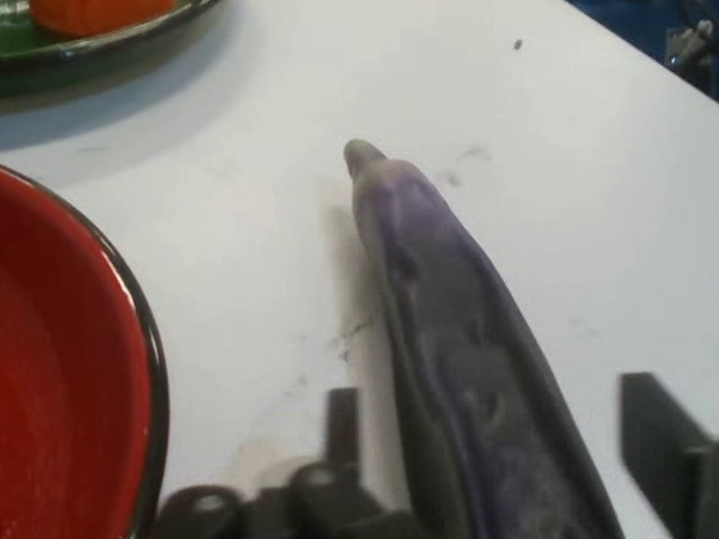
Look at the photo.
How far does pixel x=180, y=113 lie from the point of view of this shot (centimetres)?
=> 35.3 cm
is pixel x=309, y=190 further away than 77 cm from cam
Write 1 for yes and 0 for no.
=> 0
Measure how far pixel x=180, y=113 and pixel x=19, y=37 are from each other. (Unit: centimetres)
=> 8.8 cm
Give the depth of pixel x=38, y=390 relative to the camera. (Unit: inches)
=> 9.4 in
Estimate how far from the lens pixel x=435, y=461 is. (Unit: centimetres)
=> 21.5 cm
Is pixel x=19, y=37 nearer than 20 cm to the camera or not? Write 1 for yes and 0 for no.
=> 0
